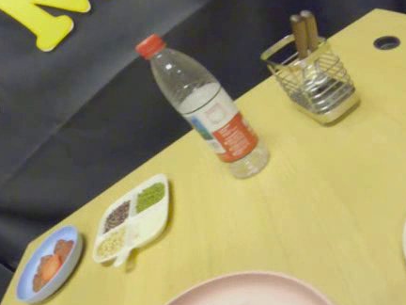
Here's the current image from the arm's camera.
Q: Could you work out the distance between the wooden table at (x=331, y=205) and the small blue dish at (x=49, y=264)?
(A) 525 millimeters
(B) 5481 millimeters
(C) 2507 millimeters
(D) 1147 millimeters
A: A
Q: Roughly how far is the point at (x=140, y=106) from the bottle at (x=209, y=106) in the actual scene?
(A) 224 millimeters
(B) 423 millimeters
A: B
Q: what depth is the wooden table at (x=331, y=205) at
(A) 296 millimeters
(B) 183 millimeters
A: A
Q: In this picture, how far from the camera is the small blue dish at (x=49, y=264)?
(A) 994 millimeters
(B) 1955 millimeters
(C) 257 millimeters
(D) 505 millimeters
A: D
